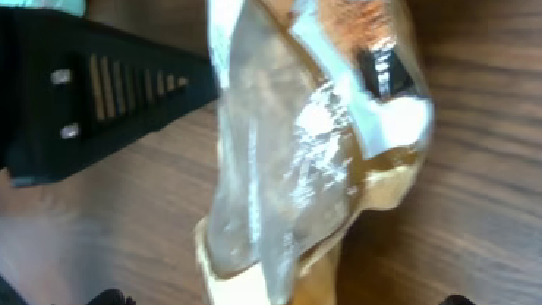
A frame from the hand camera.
<question>Estimate the distance from the camera to the surface at x=179, y=32. A rough figure will do. Answer in a sentence.</question>
<answer>The range from the camera to the surface at x=179, y=32 is 24 centimeters.</answer>
<question>Give the depth of the surface at x=198, y=104 relative to the camera. A rough figure will do. Answer in a sentence.</question>
<answer>The z-distance from the camera to the surface at x=198, y=104 is 20 centimeters.</answer>
<question>Please tell me the depth of the surface at x=311, y=270 as seen from the camera. A rough figure will do. Answer in a sentence.</question>
<answer>The surface at x=311, y=270 sits 16 centimeters from the camera.</answer>
